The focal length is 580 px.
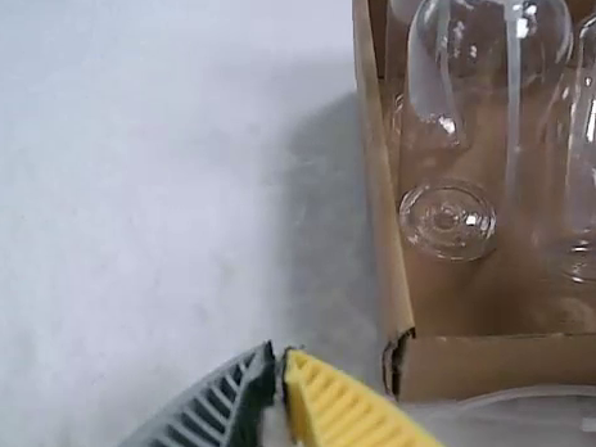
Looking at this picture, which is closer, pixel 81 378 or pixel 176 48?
pixel 81 378

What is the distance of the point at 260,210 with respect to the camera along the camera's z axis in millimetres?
255

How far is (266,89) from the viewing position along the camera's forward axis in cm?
29.5

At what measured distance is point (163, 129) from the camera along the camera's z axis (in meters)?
0.284

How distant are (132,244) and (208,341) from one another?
0.057 meters

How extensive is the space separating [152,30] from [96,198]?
0.110 m

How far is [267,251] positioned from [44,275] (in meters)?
0.093

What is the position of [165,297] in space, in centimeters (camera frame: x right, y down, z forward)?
(-5.4, 3.0, 23.4)

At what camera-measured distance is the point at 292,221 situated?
0.825 ft

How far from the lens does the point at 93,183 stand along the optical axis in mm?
268

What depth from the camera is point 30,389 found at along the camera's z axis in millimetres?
216

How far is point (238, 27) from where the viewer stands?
320mm

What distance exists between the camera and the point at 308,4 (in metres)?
0.327

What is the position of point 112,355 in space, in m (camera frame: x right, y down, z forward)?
(-0.071, 0.050, 0.222)

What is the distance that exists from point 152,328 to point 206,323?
21 millimetres

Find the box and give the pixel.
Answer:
(383, 245)
